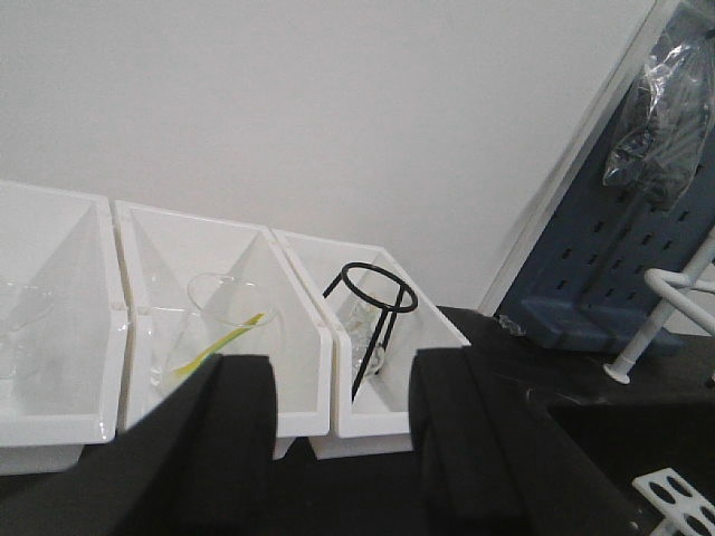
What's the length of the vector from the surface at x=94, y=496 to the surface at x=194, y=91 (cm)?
It comes to 54.4 centimetres.
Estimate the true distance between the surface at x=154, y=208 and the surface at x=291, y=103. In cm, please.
Around 18.8 centimetres.
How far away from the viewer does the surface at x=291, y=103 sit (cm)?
61.3 centimetres from the camera.
